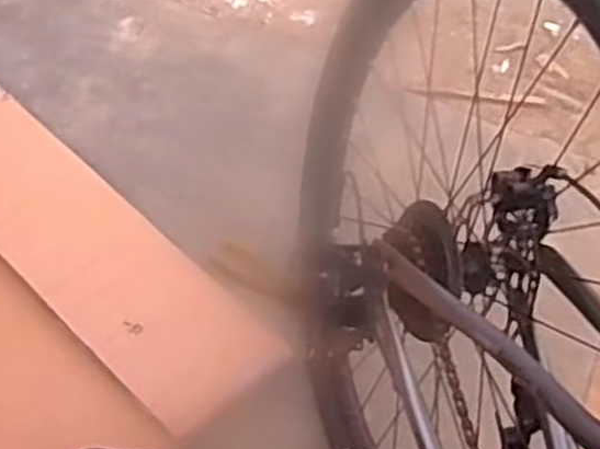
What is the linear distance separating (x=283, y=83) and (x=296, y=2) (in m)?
0.241

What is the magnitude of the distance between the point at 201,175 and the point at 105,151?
5.83 inches

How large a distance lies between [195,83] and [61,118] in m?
0.217

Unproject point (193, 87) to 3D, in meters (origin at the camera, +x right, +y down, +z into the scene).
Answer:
(-0.169, -0.214, 1.288)

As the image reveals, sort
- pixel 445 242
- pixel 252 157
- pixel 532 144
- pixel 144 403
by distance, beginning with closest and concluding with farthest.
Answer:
pixel 445 242 < pixel 144 403 < pixel 252 157 < pixel 532 144

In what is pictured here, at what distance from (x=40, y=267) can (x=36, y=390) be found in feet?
0.552

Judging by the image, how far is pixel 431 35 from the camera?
4.867 ft

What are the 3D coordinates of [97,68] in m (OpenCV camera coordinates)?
(-0.327, -0.252, 1.303)

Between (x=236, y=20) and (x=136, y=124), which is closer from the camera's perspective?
(x=136, y=124)

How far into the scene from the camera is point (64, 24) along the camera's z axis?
4.440 ft

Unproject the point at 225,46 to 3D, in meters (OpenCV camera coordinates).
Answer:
(-0.125, -0.288, 1.352)

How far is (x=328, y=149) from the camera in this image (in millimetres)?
1018

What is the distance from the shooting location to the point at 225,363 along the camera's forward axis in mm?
1002

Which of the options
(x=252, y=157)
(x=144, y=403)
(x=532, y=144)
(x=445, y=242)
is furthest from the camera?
(x=532, y=144)

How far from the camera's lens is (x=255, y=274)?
1076mm

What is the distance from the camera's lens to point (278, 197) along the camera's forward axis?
1174 millimetres

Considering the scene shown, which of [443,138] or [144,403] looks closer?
[144,403]

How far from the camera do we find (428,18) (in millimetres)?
1486

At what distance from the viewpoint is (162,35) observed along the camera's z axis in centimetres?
136.8

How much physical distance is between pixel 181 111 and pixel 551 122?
57.2cm

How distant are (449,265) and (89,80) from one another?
29.66 inches

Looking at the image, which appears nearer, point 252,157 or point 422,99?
point 252,157

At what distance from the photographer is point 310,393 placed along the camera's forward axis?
994 mm
